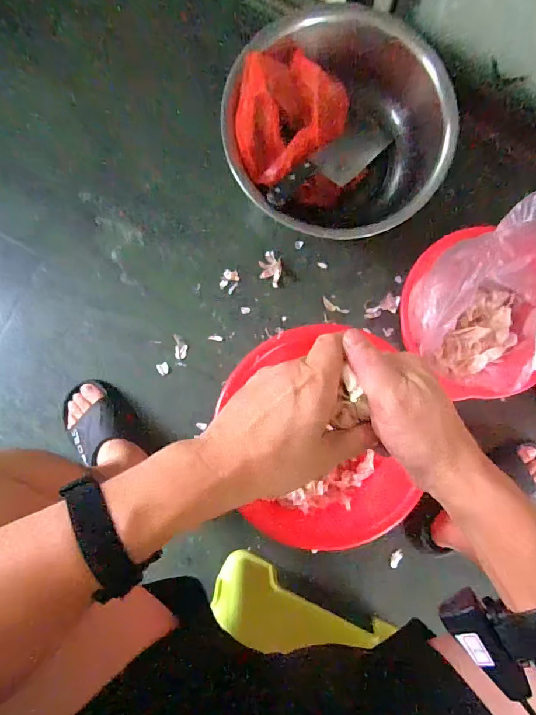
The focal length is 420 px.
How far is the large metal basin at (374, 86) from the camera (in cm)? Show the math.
Edge pixels: (220, 121), (459, 121)
Real size ≈ 40.4 cm
Size in the image = 459 − 220 = 239 px
Depth = focal length × real size / size in the image = 420 × 40.4 / 239 = 71.0 cm
